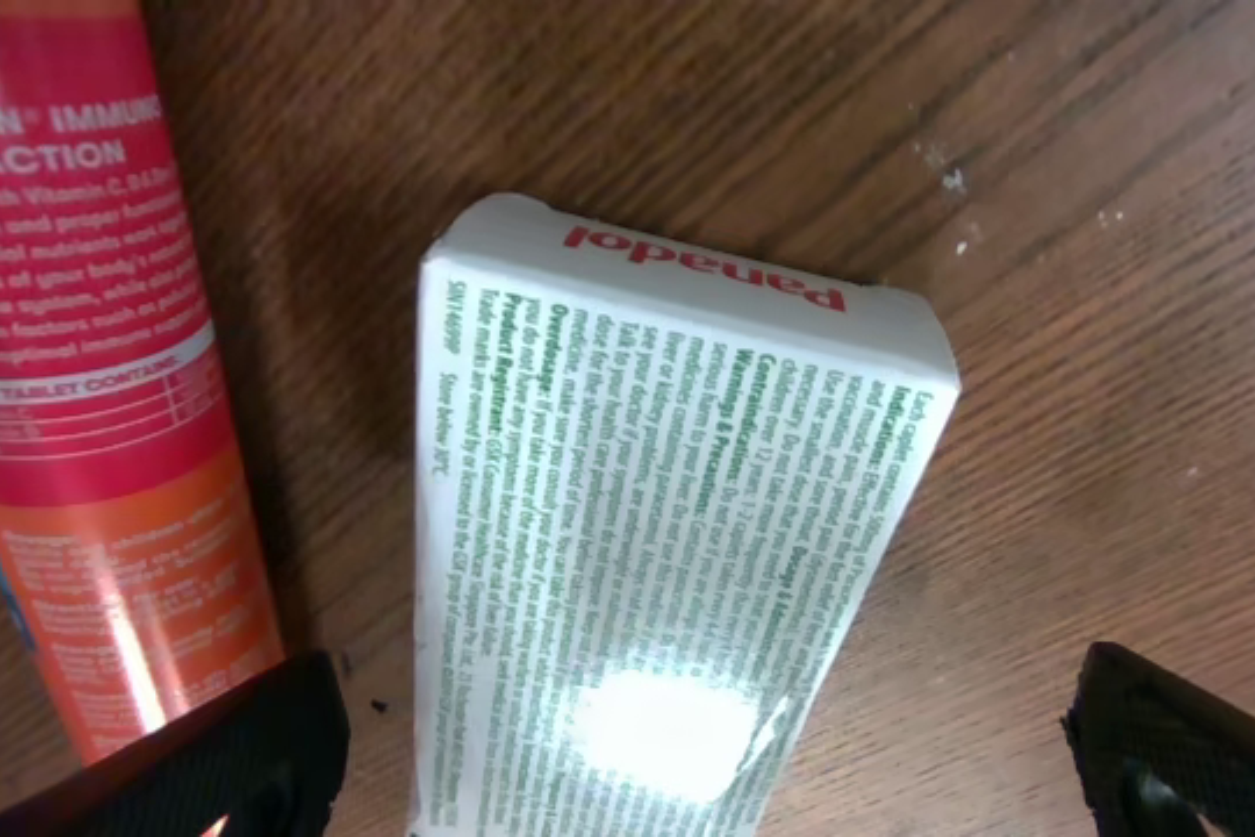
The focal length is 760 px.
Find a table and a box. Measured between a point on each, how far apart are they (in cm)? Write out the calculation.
Table: at (1179, 277), depth ≈ 9.0 cm
Box: at (665, 607), depth ≈ 8.3 cm
Offset across the image ≈ 7.2 cm
Depth offset = 9.0 − 8.3 = 0.7 cm
Straight-line distance = √(offset across the image² + depth offset²) = √(7.2² + 0.7²) = 7.2 cm
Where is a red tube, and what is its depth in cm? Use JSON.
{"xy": [110, 398], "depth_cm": 7.9}
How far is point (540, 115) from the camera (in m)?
0.086
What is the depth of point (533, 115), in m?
0.086
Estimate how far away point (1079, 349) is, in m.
0.095
